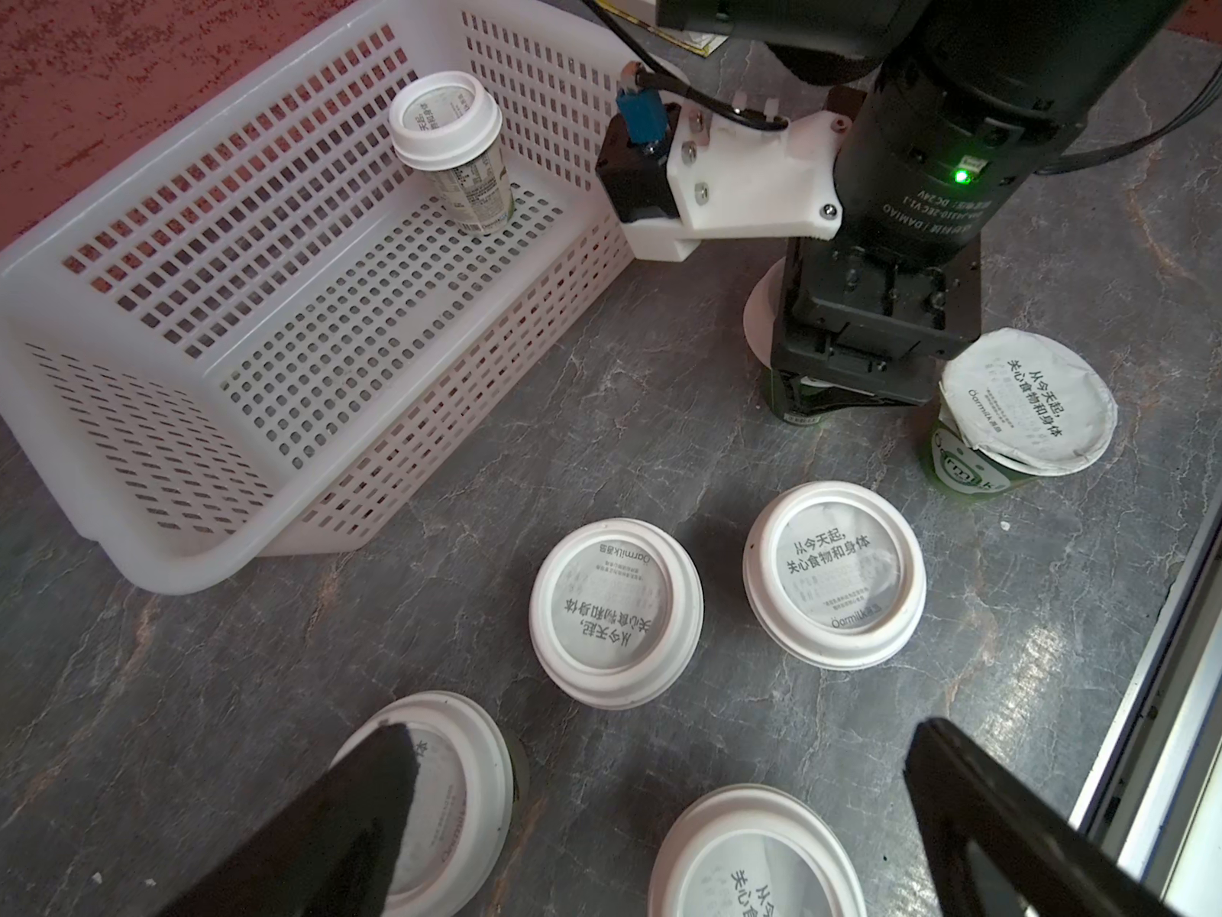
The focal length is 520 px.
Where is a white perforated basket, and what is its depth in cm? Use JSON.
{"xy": [247, 338], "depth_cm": 37.2}
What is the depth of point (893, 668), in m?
0.258
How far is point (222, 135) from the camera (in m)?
0.325
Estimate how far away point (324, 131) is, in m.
0.361
